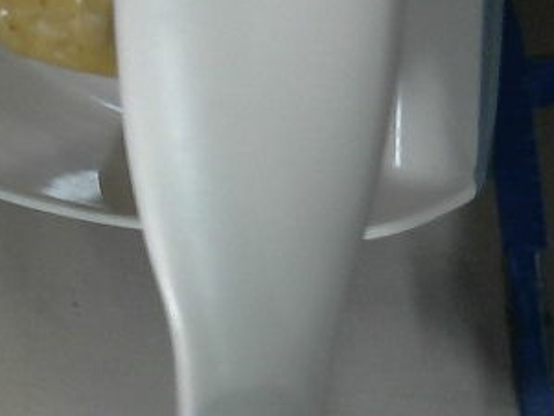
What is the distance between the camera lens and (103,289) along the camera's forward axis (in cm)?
26.8

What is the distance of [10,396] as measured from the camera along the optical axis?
12.24 inches

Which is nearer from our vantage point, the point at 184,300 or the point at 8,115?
the point at 184,300

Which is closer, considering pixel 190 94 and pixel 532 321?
pixel 190 94

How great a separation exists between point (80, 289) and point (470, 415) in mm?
128

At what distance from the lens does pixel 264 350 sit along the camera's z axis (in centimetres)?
12.4

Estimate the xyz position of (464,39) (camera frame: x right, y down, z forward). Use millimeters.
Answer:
(40, -36, 192)

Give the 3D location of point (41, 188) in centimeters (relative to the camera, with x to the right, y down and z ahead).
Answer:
(-5.5, -0.5, 19.6)

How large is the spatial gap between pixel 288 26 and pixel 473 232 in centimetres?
10.3

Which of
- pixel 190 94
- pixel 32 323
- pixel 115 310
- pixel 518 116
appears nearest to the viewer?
pixel 190 94

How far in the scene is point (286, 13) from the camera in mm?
117

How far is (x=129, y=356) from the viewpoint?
0.892 feet

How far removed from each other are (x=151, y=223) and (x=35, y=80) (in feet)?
0.357

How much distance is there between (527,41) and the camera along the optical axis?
0.187 m

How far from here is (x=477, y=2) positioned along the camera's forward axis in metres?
0.188

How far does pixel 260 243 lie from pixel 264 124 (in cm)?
1.7

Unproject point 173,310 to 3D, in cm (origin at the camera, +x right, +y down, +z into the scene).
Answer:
(-1.6, 1.6, 12.8)

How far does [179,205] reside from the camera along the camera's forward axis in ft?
0.401

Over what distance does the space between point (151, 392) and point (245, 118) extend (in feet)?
0.571

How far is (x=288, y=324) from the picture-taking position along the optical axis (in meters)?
0.125

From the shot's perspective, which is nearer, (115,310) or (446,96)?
(446,96)

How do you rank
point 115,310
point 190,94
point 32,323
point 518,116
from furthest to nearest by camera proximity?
point 32,323 > point 115,310 > point 518,116 > point 190,94
